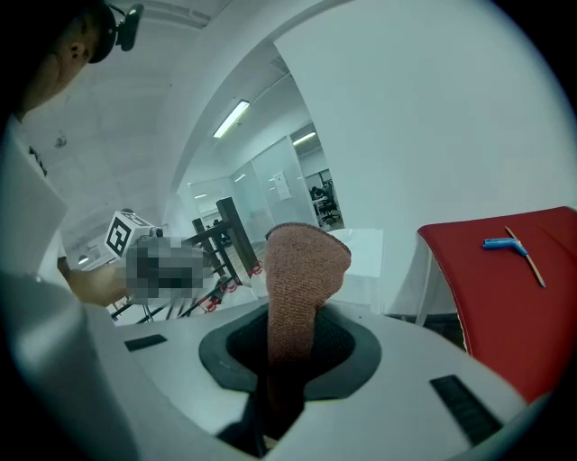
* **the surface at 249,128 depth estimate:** 289 centimetres
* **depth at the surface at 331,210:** 388 centimetres
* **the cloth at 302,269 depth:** 8 centimetres
